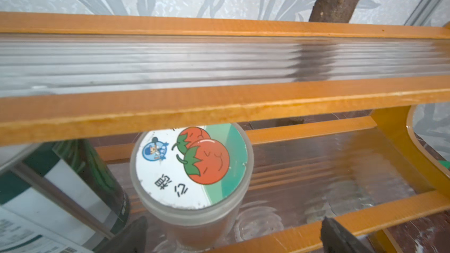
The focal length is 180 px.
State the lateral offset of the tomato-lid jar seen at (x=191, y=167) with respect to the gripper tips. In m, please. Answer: Taken left-right from the claw, the tomato-lid jar seen at (x=191, y=167) is located 0.027 metres left.
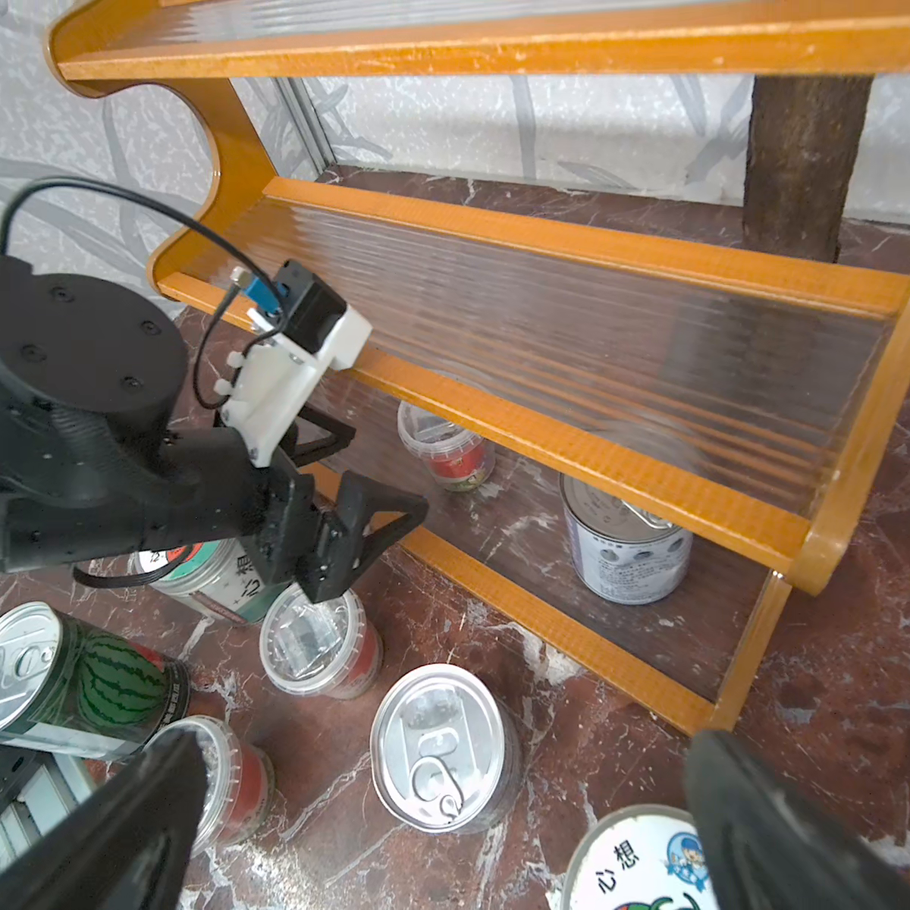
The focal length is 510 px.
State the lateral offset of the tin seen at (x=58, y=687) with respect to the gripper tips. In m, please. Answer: Taken left-right from the claw, the tin seen at (x=58, y=687) is located 0.232 metres left.
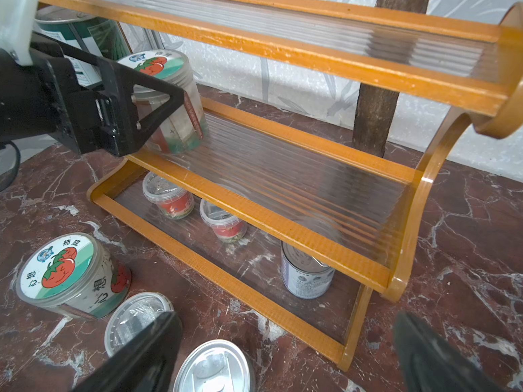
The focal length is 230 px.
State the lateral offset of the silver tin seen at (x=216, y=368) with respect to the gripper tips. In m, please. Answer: Taken left-right from the claw, the silver tin seen at (x=216, y=368) is located 0.074 metres left.
